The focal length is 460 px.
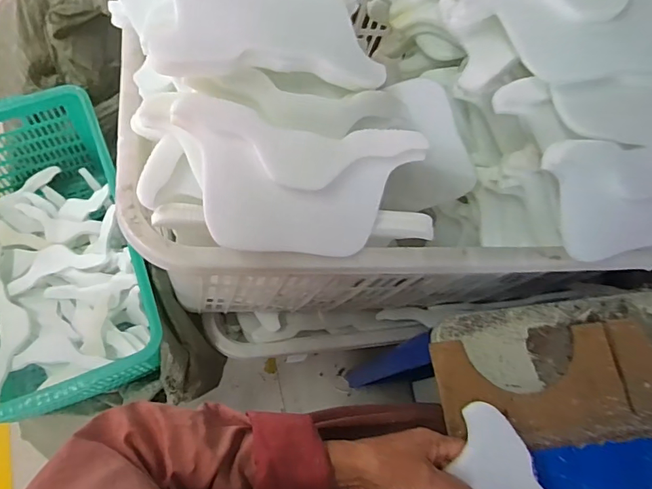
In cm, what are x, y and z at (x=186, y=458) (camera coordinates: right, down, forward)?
(-12.0, 18.4, 36.3)

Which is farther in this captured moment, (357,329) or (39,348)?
(357,329)

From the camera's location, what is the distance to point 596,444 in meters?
0.61

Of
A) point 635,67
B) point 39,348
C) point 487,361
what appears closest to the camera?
point 635,67

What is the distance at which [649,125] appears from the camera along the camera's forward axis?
0.57 metres

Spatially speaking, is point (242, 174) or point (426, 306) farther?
point (426, 306)

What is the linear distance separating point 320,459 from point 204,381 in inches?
18.56

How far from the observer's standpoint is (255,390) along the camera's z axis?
1.16 meters

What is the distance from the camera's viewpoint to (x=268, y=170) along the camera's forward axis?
1.527 feet

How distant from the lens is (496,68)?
57.9 cm

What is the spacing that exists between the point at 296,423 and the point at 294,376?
806 millimetres

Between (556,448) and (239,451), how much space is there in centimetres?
42.0

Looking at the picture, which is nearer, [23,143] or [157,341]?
[157,341]

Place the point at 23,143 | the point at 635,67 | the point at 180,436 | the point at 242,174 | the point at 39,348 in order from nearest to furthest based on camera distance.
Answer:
the point at 180,436 → the point at 242,174 → the point at 635,67 → the point at 39,348 → the point at 23,143

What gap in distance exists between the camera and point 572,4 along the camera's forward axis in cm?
57.7

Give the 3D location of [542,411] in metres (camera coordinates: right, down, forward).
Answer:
(0.267, 0.215, 0.624)

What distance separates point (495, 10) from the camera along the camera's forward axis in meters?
0.58

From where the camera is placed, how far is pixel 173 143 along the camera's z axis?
0.47 m

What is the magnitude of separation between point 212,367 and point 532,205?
577 millimetres

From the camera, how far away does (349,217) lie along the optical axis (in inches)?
19.98

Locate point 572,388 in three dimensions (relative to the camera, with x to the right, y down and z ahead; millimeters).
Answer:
(309, 189, 644)

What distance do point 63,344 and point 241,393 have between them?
0.51m

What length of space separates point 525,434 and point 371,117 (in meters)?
0.44
